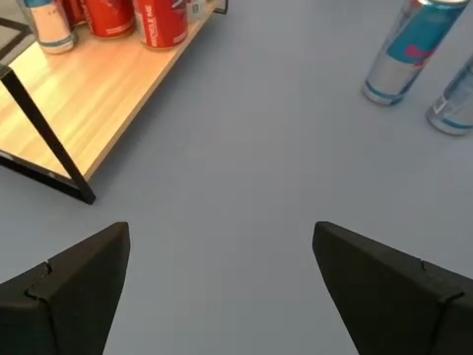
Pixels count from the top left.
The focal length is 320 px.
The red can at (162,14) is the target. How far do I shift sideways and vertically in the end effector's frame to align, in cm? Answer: left by 4.7 centimetres, up by 11.2 centimetres
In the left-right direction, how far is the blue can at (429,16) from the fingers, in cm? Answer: right by 22.7 centimetres
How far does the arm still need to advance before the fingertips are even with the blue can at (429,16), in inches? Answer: 10.2 inches
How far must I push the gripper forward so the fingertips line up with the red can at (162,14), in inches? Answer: 12.6 inches
